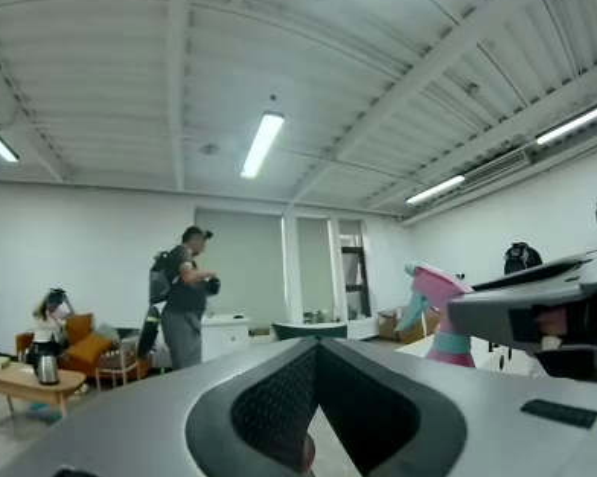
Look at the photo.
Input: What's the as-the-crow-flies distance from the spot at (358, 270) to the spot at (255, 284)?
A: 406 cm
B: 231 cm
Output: B
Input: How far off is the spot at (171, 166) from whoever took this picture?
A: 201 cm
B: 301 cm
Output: B
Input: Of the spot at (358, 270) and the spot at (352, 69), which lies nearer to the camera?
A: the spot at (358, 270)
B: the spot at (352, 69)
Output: B
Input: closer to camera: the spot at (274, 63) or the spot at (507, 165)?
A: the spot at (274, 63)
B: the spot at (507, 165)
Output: A
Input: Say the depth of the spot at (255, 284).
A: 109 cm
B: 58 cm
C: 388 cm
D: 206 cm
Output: C
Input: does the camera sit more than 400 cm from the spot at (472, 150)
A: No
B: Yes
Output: A
